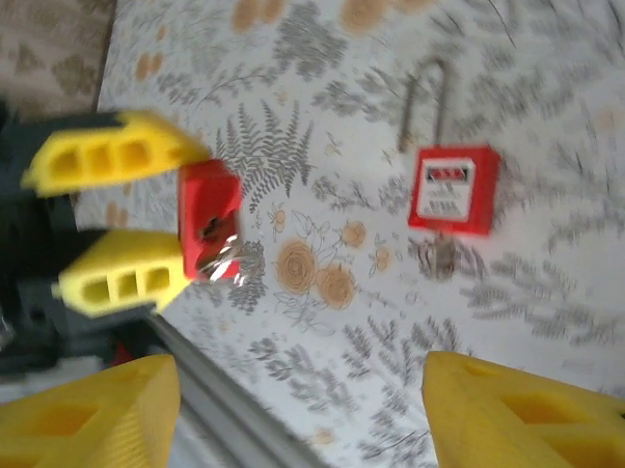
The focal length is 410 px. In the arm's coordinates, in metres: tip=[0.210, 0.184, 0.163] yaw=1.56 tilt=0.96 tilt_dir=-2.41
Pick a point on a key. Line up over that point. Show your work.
Key: at (220, 255)
Where the gripper would land: (508, 333)
Offset right in the picture ≈ -0.054 m
Offset up in the picture ≈ 0.033 m
Picture right, in the arm's axes = (cos(yaw), sin(yaw)) = (cos(1.56), sin(1.56)) = (0.011, 1.000)
Picture up, in the arm's axes = (-sin(yaw), cos(yaw)) = (-1.000, 0.011)
Move = offset right × picture right + offset up × picture up = -0.054 × (0.011, 1.000) + 0.033 × (-1.000, 0.011) = (-0.034, -0.054) m
New position = tip + move = (0.210, 0.184) + (-0.034, -0.054) = (0.176, 0.130) m
Length of the move = √((-0.034)² + (-0.054)²) = 0.064 m
Lined up already (within 0.02 m)? 0.064 ≥ 0.02, so no
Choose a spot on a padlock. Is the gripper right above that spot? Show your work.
Padlock: at (207, 213)
Where the gripper would land: (508, 333)
Offset right in the picture ≈ -0.051 m
Offset up in the picture ≈ 0.047 m
Picture right, in the arm's axes = (cos(yaw), sin(yaw)) = (cos(1.56), sin(1.56)) = (0.011, 1.000)
Picture up, in the arm's axes = (-sin(yaw), cos(yaw)) = (-1.000, 0.011)
Move = offset right × picture right + offset up × picture up = -0.051 × (0.011, 1.000) + 0.047 × (-1.000, 0.011) = (-0.048, -0.050) m
New position = tip + move = (0.210, 0.184) + (-0.048, -0.050) = (0.162, 0.134) m
Length of the move = √((-0.048)² + (-0.050)²) = 0.069 m
Lined up (within 0.02 m)? 0.069 ≥ 0.02, so no
